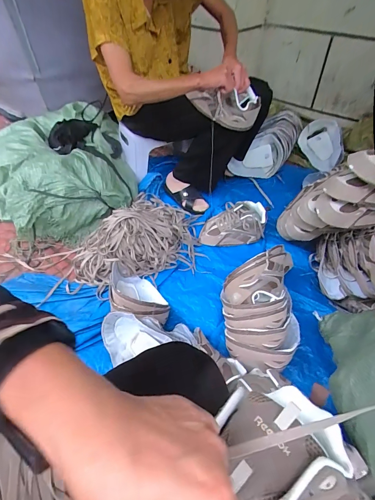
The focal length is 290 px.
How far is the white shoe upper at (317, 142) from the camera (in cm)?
125.0
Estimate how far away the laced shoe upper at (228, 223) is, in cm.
101.9
